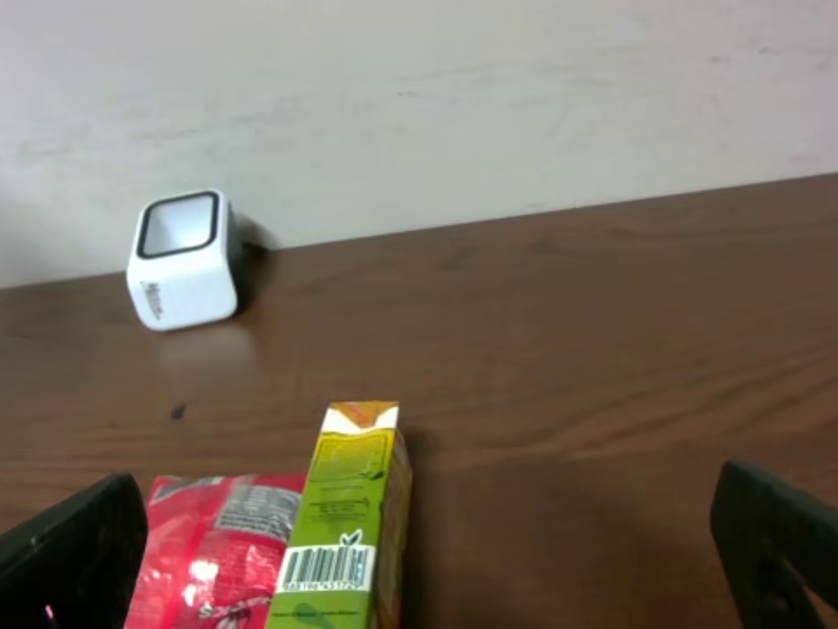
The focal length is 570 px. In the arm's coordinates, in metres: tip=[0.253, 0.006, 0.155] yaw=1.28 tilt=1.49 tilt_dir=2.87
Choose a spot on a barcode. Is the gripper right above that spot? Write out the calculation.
Barcode: at (323, 568)
Going straight down, the gripper lands: below the image
Offset right in the image ≈ -0.055 m
Offset up in the image ≈ 0.073 m
Image right, in the arm's axes = (cos(yaw), sin(yaw)) = (cos(1.28), sin(1.28)) = (0.287, 0.958)
Image up, in the arm's axes = (-sin(yaw), cos(yaw)) = (-0.958, 0.287)
Move = offset right × image right + offset up × image up = -0.055 × (0.287, 0.958) + 0.073 × (-0.958, 0.287) = (-0.086, -0.032) m
Goal = tip + move = (0.253, 0.006) + (-0.086, -0.032) = (0.167, -0.026) m
Distance to move = √((-0.086)² + (-0.032)²) = 0.092 m
Lined up (within 0.02 m)? 0.092 ≥ 0.02, so no
